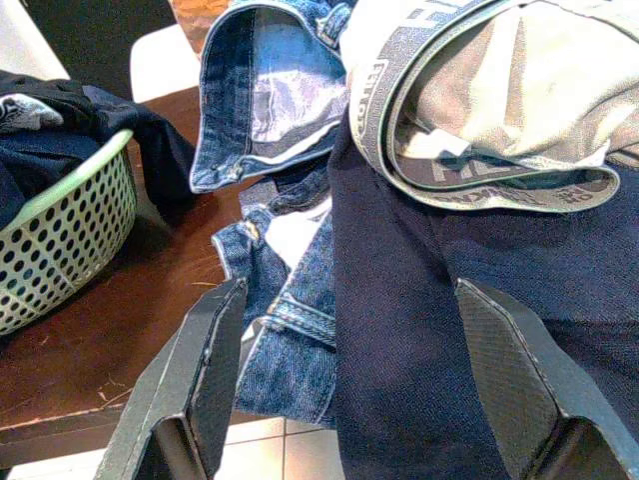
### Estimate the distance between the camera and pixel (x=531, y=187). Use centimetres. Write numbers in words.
Seventeen centimetres.

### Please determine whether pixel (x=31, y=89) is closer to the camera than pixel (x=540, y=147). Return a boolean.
False

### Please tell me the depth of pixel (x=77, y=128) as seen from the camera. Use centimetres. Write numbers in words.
Twenty-eight centimetres.

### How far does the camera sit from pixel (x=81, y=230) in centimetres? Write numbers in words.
Twenty-nine centimetres.

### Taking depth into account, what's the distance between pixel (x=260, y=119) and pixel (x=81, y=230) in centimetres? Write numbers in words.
Fifteen centimetres.

